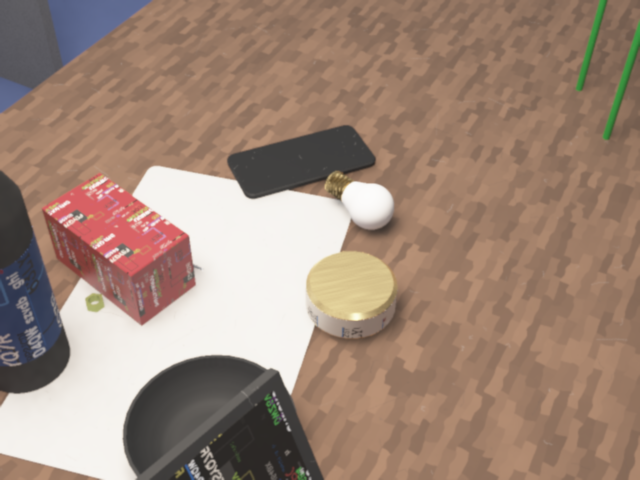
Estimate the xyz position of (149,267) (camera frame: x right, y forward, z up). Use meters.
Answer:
(-0.151, 0.752, -0.024)

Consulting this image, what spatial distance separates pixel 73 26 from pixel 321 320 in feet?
6.18

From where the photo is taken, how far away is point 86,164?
952 millimetres

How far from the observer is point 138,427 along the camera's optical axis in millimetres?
687

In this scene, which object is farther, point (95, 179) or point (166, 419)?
point (95, 179)

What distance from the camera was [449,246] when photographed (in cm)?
86.9

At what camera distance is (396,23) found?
117.0cm

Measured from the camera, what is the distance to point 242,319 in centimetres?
79.6

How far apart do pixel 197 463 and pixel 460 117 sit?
2.143 feet

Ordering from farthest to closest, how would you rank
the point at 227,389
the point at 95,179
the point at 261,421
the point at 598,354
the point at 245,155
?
1. the point at 245,155
2. the point at 95,179
3. the point at 598,354
4. the point at 227,389
5. the point at 261,421

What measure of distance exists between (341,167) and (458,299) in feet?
0.70

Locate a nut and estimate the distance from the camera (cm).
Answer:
(94, 306), 79.3 cm

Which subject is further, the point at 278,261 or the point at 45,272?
the point at 278,261

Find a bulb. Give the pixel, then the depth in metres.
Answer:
(362, 200), 0.852 metres

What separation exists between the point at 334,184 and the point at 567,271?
0.25 m

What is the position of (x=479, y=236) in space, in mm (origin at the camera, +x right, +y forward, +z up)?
(165, 880, 4)

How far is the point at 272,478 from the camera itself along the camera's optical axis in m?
0.52

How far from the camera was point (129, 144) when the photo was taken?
97.7cm

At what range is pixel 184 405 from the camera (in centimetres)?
71.9
